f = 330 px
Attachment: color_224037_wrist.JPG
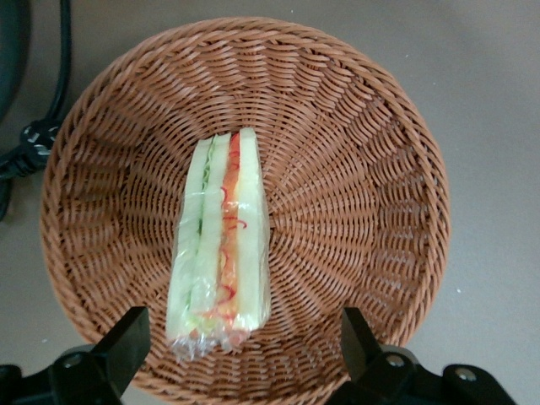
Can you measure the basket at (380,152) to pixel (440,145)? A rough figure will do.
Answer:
The vector from the basket at (380,152) to pixel (440,145) has a length of 7 centimeters.
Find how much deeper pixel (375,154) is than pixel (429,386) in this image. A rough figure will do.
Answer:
Subtracting the depth of pixel (429,386) from that of pixel (375,154) gives 16 centimeters.
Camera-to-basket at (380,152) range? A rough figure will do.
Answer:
The range from the camera to the basket at (380,152) is 25 centimeters.
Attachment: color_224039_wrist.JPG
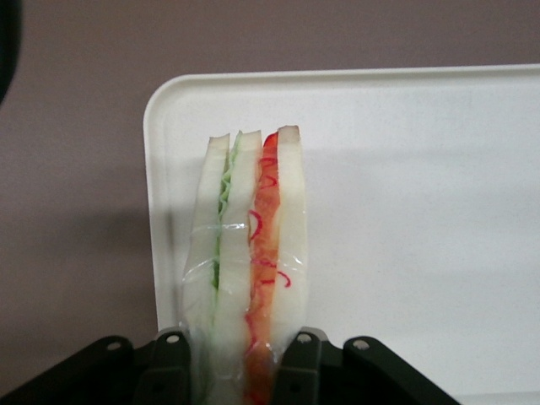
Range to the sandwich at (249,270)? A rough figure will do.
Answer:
The sandwich at (249,270) appears at a camera distance of 13 centimeters.
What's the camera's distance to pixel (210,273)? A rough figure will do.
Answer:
Measured from the camera, pixel (210,273) is 14 centimeters away.
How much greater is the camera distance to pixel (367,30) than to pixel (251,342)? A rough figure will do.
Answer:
Along the optical axis, pixel (367,30) is offset behind pixel (251,342) by 12 centimeters.
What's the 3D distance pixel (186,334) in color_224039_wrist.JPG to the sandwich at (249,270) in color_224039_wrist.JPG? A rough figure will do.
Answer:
Measured in 3D, the distance from pixel (186,334) in color_224039_wrist.JPG to the sandwich at (249,270) in color_224039_wrist.JPG is 3 centimeters.
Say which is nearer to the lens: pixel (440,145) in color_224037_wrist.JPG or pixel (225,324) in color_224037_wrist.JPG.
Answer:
Of pixel (440,145) in color_224037_wrist.JPG and pixel (225,324) in color_224037_wrist.JPG, the lower depth value goes to pixel (225,324) in color_224037_wrist.JPG.
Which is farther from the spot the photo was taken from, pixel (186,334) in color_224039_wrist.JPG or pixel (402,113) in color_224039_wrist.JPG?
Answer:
Between pixel (186,334) in color_224039_wrist.JPG and pixel (402,113) in color_224039_wrist.JPG, the object deeper in the scene is pixel (402,113) in color_224039_wrist.JPG.
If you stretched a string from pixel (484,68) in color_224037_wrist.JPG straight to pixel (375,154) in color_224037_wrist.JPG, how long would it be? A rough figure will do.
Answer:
Between pixel (484,68) in color_224037_wrist.JPG and pixel (375,154) in color_224037_wrist.JPG, the distance is 13 centimeters.
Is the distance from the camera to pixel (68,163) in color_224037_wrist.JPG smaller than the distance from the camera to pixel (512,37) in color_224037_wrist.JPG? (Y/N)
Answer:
Y
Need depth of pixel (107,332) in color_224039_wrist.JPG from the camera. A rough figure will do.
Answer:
The range from the camera to pixel (107,332) in color_224039_wrist.JPG is 25 centimeters.
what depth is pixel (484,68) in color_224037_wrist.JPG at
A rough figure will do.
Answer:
Along the camera's viewing axis, pixel (484,68) in color_224037_wrist.JPG is 28 centimeters out.
